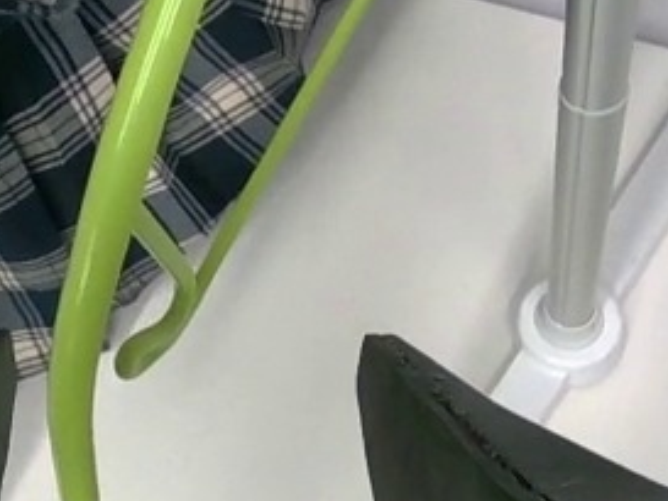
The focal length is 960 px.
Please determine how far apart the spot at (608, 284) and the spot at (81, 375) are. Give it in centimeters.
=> roughly 42.8 centimeters
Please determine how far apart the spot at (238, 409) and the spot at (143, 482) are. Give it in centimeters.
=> roughly 7.2 centimeters
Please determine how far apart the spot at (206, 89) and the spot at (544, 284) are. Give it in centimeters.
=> roughly 22.4 centimeters
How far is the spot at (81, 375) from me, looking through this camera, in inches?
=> roughly 7.7 inches
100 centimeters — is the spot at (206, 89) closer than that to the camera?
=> yes
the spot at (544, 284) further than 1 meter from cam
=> no
